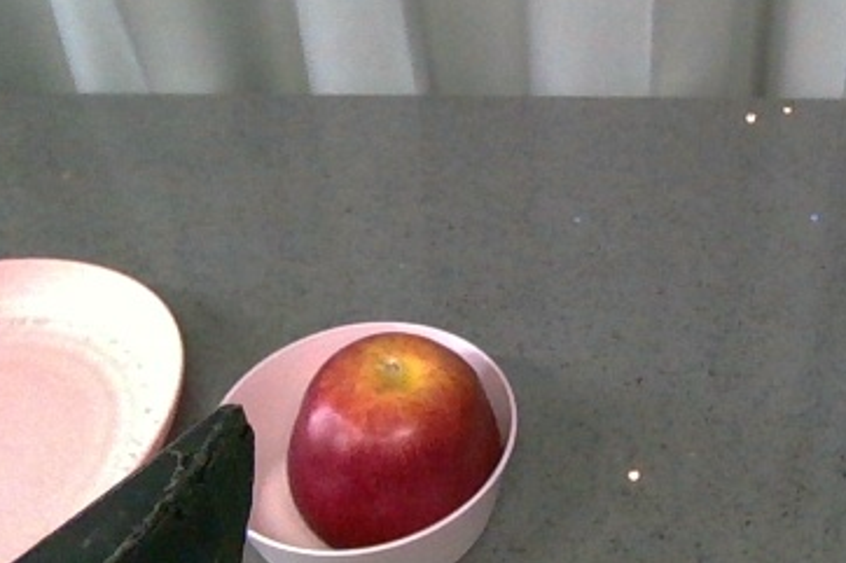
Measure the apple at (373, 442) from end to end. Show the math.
True size ≈ 8.1 cm
Opposite edges: (290, 484), (482, 388)
Size in pixels = √((482 - 290)² + (484 - 388)²) = 215 px
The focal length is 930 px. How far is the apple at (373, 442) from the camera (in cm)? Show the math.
Distance = focal length · true size / size in pixels = 930 · 8.1 / 215 = 35.0 cm
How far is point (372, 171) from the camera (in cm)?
63.9
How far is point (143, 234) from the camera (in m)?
0.572
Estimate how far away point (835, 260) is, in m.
0.545
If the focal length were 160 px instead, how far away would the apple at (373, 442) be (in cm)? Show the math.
Distance = focal length · true size / size in pixels = 160 · 8.1 / 215 = 6.0 cm
